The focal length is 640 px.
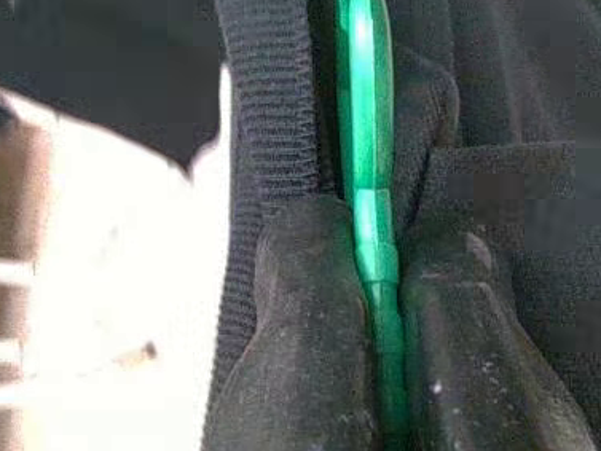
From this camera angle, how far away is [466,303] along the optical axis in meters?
0.07

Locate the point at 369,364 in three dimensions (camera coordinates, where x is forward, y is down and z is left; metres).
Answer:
(0.065, 0.014, -0.007)

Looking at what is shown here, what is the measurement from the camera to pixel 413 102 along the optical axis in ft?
0.35

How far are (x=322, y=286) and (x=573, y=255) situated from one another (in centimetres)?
5.1

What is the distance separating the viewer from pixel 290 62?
3.80 inches

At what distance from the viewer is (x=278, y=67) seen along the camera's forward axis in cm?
9.7

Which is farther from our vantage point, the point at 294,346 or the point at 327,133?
the point at 327,133

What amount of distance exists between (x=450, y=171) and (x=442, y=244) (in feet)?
0.08

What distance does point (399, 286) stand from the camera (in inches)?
3.08

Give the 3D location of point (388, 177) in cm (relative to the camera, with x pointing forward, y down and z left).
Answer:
(8.6, -0.6, -1.2)

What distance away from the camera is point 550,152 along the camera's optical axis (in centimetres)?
10.5

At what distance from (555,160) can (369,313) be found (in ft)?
0.17

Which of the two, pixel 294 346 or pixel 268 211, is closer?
pixel 294 346

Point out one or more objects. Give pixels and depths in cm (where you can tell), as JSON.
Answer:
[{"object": "black shirt", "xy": [576, 289], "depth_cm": 10.1}, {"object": "green hanger", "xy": [364, 82]}]

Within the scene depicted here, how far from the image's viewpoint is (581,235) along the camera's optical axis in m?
0.10

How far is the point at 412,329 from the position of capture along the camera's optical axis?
0.07 metres

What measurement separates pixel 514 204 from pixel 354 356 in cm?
5.1
